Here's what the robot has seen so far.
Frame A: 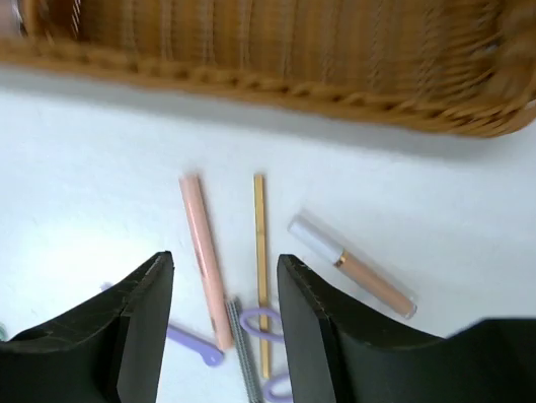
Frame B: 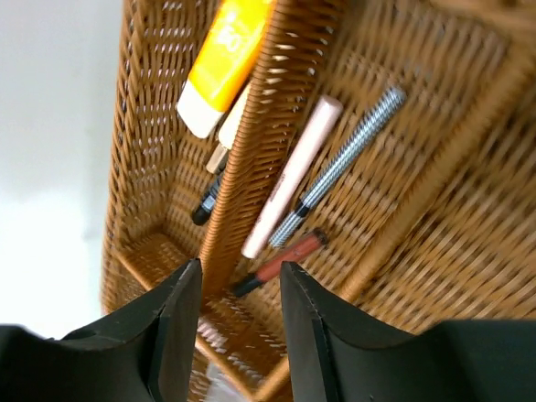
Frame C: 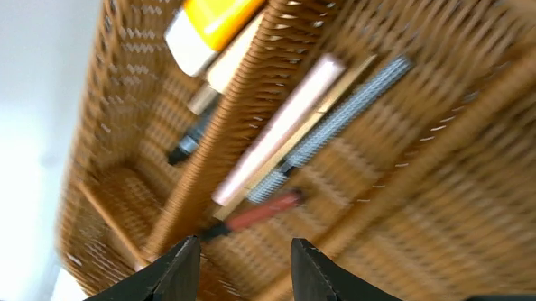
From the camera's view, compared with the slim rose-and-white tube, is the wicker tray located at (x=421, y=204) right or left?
Right.
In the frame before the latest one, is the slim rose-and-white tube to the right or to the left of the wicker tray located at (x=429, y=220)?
Left.
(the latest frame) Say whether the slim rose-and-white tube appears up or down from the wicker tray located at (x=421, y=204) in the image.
Up.
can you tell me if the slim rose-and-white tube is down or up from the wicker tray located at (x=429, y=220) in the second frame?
Up.
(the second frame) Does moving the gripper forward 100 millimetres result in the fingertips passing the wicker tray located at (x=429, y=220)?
Yes.
